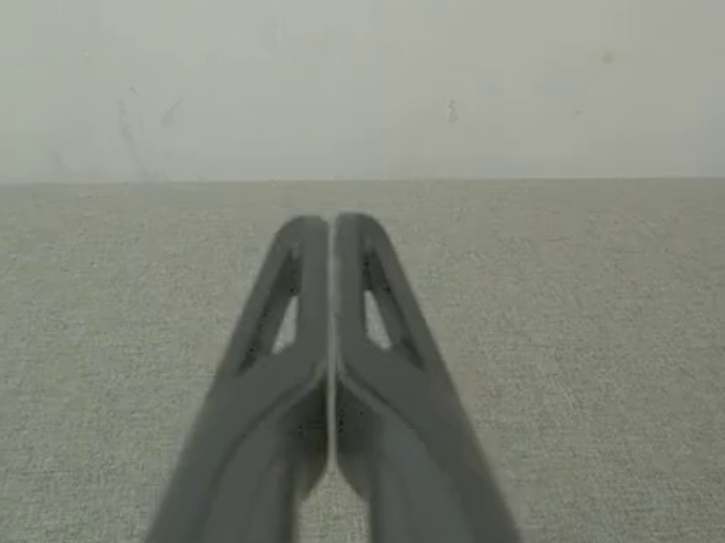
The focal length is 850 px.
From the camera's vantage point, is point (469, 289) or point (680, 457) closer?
point (680, 457)

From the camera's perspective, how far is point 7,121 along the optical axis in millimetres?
662

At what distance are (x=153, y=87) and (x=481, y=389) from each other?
16.49 inches

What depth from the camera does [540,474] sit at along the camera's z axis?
0.31 meters

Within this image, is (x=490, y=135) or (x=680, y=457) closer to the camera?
(x=680, y=457)

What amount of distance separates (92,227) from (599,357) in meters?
0.28

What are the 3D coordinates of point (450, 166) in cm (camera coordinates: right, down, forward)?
(7.3, -8.7, 71.4)

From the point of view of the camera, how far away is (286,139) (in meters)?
0.69

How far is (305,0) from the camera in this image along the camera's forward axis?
0.63 meters

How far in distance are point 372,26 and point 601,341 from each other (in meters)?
0.36

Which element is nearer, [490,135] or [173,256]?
[173,256]

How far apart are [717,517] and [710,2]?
0.49m

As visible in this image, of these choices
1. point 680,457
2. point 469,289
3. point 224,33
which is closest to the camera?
point 680,457

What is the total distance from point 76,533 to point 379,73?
454 millimetres

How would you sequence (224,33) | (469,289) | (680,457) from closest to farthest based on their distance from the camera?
(680,457)
(469,289)
(224,33)

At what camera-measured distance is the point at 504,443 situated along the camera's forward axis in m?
0.32

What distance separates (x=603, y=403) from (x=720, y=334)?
0.252ft

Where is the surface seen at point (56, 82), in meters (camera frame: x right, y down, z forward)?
(-0.238, -0.146, 0.647)

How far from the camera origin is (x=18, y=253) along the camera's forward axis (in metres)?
0.45

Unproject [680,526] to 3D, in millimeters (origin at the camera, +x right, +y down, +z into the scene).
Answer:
(103, 82, 297)

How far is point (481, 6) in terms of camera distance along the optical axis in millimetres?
642

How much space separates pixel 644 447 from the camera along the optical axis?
323 millimetres

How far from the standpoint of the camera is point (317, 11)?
63.3cm
